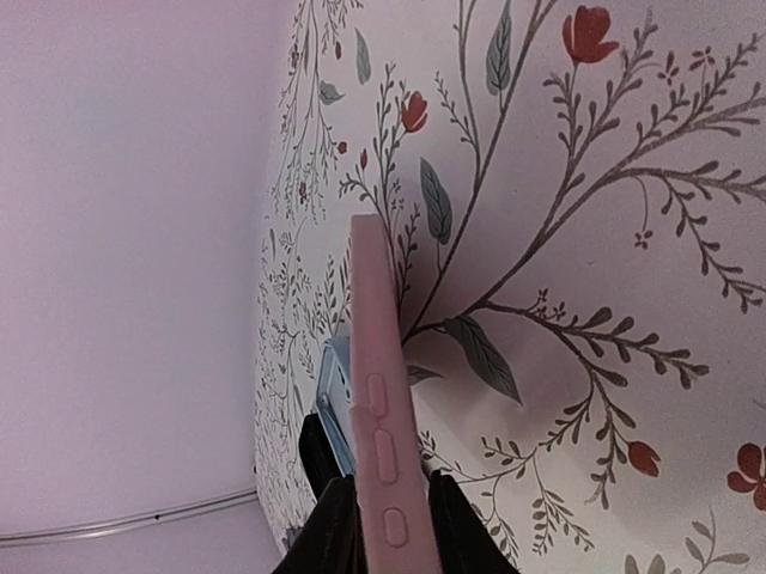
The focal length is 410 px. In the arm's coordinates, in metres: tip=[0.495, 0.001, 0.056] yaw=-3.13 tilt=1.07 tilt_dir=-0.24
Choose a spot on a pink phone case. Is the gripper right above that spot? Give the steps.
Pink phone case: at (400, 543)
Where the gripper would land: (522, 433)
Gap right in the picture ~ 0.028 m, ignoring height (the point only appears left of the landing spot because of the viewpoint)
Gap up in the picture ~ 0.016 m, ignoring height (the point only appears below the landing spot because of the viewpoint)
Picture right, in the arm's axes = (cos(yaw), sin(yaw)) = (cos(-3.13), sin(-3.13)) = (-1.000, -0.012)
Picture up, in the arm's axes = (-sin(yaw), cos(yaw)) = (0.012, -1.000)
Move = gap right * picture right + gap up * picture up = 0.028 * (-1.000, -0.012) + 0.016 * (0.012, -1.000) = (-0.028, -0.016) m
New position = tip + move = (0.495, 0.001) + (-0.028, -0.016) = (0.467, -0.015) m
Length of the move = sqrt((-0.028)**2 + (-0.016)**2) = 0.032 m
Lined up (within 0.02 m)? 0.032 >= 0.02, so no
